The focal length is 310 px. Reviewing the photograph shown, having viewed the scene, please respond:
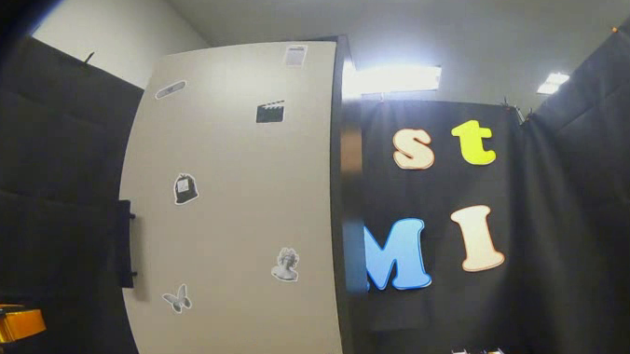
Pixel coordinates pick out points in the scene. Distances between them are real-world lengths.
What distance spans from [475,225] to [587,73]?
2.501 feet

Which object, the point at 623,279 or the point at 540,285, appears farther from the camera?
the point at 540,285

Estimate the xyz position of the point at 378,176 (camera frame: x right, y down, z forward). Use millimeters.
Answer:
(252, -3, 1168)

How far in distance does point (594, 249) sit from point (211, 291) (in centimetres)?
95.6

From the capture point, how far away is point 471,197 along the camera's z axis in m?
1.015

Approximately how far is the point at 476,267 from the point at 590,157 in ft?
1.917

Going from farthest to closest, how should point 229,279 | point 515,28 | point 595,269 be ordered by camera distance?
point 515,28
point 595,269
point 229,279

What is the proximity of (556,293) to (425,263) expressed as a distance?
47.7cm

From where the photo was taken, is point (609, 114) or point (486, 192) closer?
point (609, 114)

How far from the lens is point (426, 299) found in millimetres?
869

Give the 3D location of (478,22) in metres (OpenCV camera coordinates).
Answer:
(1.055, -1.383, 1.715)

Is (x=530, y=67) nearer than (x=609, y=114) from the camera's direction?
No

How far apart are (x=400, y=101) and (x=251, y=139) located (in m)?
1.133

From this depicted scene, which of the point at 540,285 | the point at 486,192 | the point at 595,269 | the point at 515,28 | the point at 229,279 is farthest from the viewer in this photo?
the point at 515,28

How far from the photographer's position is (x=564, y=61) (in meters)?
1.678

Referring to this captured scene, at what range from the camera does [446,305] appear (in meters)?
0.836

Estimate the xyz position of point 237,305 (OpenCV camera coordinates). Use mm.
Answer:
(-117, 187, 365)

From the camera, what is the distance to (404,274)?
93.7 centimetres

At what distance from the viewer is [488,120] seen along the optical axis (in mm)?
1195

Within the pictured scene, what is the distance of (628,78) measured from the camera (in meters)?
0.431

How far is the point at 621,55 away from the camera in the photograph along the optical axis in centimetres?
44.7

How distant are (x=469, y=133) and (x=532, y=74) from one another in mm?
1650

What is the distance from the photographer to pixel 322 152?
43.8cm
